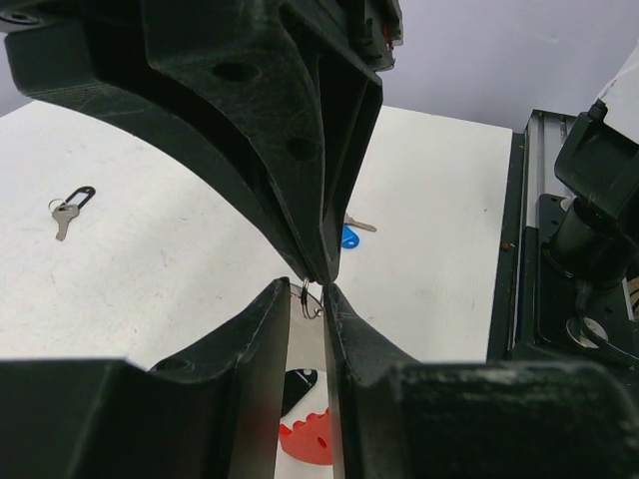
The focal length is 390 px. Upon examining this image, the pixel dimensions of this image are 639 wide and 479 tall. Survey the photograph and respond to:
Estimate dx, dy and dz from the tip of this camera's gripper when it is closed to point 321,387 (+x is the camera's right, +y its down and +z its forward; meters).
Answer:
(0.008, 0.088, 0.136)

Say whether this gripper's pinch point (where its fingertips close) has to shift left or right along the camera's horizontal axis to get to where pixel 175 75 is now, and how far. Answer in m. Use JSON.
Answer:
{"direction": "left", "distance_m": 0.019}

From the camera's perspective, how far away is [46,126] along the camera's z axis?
1.807 feet

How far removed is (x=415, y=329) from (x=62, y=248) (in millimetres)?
345

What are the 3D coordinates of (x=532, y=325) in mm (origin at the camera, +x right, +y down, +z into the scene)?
(177, 67, 321)

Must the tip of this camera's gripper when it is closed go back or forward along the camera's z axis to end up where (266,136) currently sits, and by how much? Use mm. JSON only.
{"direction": "back", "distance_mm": 56}

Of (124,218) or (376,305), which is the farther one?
(124,218)

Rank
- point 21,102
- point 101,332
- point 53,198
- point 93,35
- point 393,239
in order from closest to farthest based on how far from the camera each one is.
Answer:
point 93,35
point 101,332
point 393,239
point 53,198
point 21,102

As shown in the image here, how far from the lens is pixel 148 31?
61 millimetres

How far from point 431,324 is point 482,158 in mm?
269

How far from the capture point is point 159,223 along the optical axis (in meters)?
0.411

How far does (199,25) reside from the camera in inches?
2.31

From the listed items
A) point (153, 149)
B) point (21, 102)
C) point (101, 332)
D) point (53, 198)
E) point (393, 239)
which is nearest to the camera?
point (101, 332)

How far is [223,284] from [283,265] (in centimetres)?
5.7

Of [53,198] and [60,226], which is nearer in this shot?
[60,226]

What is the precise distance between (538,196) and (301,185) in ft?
1.368

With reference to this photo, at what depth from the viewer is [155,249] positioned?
1.257 feet

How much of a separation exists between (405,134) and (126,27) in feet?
1.631

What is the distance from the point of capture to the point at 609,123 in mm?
266

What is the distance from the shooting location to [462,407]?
1.23 inches

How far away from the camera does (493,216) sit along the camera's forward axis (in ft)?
1.371

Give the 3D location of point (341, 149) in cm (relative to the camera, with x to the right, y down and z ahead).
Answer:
(0.8, -3.2, 13.1)

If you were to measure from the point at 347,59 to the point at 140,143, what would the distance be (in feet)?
1.626

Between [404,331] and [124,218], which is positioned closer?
[404,331]

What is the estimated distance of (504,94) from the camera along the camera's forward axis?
1.866 feet

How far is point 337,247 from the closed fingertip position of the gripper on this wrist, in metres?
0.021

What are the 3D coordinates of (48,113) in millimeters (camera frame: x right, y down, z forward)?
(-401, -195, 578)
